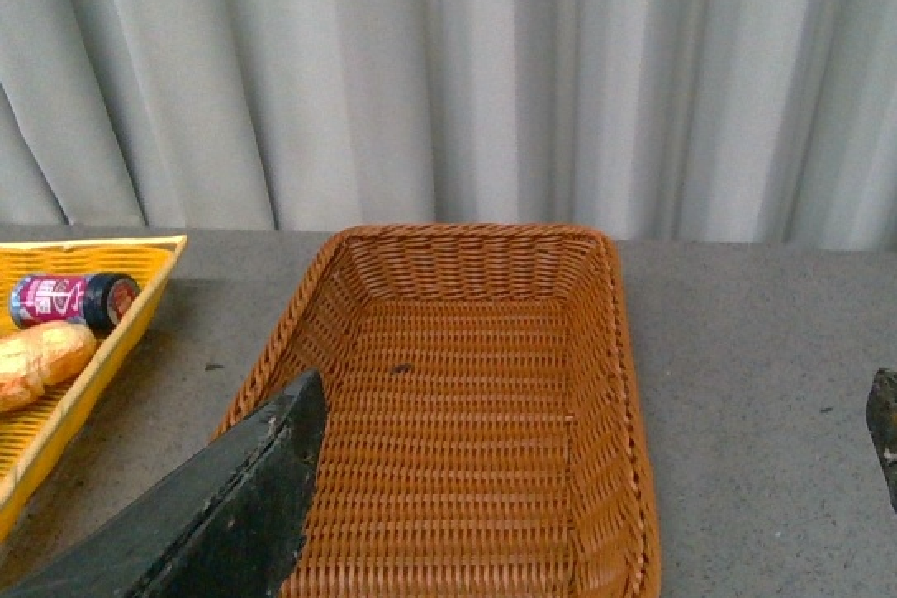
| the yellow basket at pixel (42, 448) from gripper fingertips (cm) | 43.9 |
